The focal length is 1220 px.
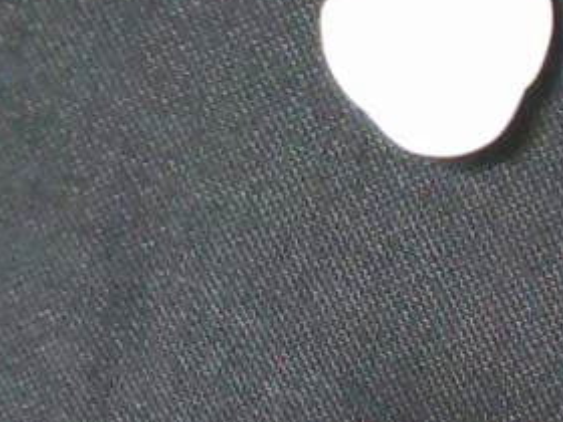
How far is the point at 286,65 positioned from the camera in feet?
0.905

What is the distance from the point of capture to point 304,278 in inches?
11.18

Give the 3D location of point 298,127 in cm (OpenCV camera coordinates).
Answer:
(0.4, -1.9, 27.8)

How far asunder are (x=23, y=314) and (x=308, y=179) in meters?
0.074

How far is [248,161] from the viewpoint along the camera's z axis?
11.00 inches

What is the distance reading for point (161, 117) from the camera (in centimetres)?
27.7

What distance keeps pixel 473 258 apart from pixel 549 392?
0.120 feet

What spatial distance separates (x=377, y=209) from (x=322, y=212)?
0.012 metres

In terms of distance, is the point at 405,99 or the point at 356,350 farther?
the point at 356,350

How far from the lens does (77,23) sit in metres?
0.274

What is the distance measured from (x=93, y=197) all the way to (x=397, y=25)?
8.0 centimetres

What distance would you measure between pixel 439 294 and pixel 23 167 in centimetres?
10.0

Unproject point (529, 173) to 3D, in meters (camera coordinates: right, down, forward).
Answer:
(0.056, -0.008, 0.280)

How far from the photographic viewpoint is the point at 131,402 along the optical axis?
0.289m

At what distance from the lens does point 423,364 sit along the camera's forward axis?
288mm

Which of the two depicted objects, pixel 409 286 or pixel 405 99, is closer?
pixel 405 99

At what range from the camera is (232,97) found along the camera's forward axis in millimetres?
277

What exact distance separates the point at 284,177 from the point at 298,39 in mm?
32

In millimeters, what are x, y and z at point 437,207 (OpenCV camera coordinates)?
(35, -1, 282)

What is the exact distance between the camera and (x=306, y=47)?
27.5 cm
